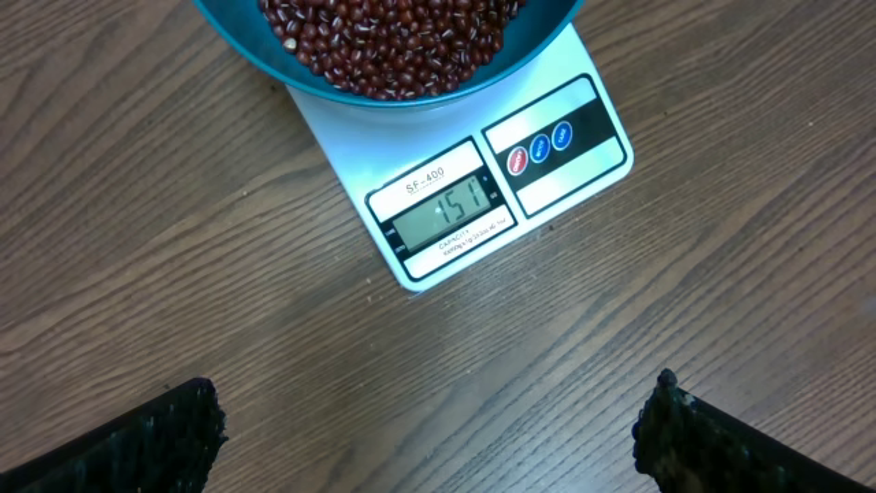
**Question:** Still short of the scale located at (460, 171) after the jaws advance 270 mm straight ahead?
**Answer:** No

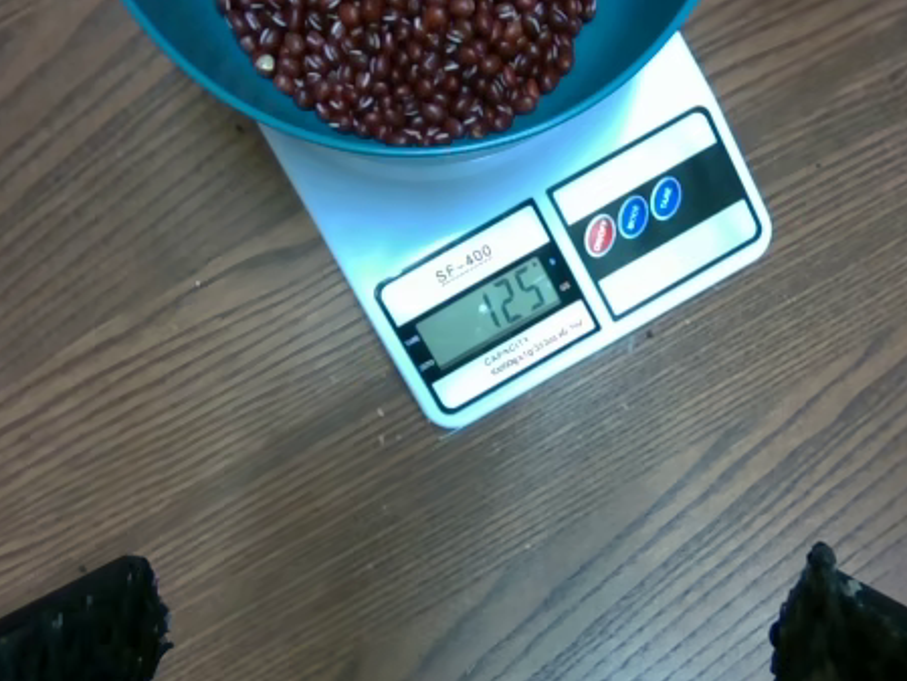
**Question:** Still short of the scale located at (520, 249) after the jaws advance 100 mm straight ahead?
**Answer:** Yes

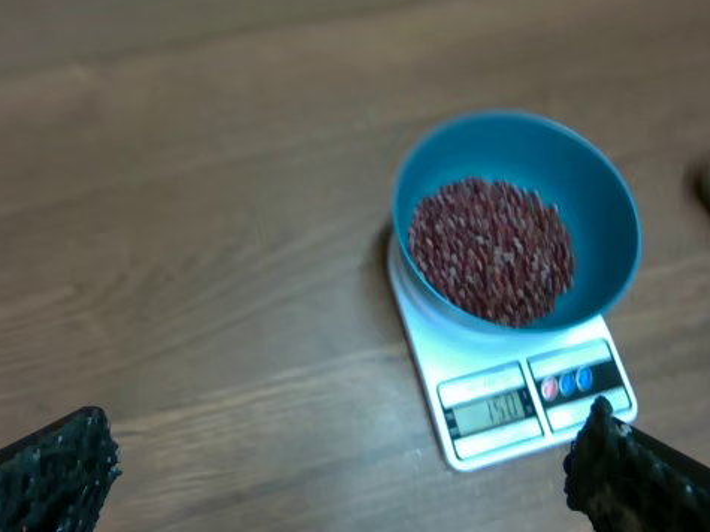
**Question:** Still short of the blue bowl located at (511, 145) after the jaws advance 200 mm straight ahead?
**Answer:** Yes

